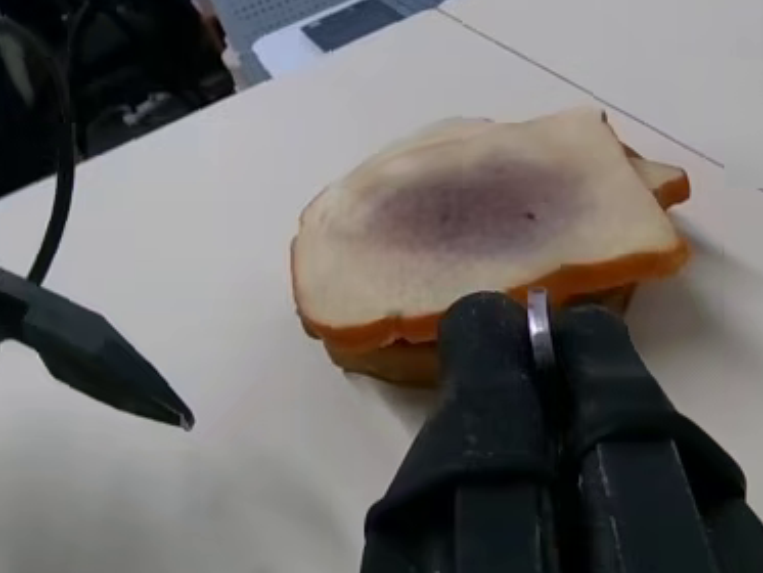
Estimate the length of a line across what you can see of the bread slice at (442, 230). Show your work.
Physical size ≈ 13.6 cm
Opposite edges: (294, 271), (639, 176)
Apparent size = √((639 - 294)² + (271 - 176)²) = 358 px
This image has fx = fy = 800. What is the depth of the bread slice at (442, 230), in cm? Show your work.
Depth = focal length × physical size / apparent size = 800 × 13.6 / 358 = 30.4 cm
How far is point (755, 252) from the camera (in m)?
0.333
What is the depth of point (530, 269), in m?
0.273
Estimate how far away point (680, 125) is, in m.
0.425
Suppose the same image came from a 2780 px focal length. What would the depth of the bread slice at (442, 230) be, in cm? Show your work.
Depth = focal length × physical size / apparent size = 2780 × 13.6 / 358 = 105.6 cm
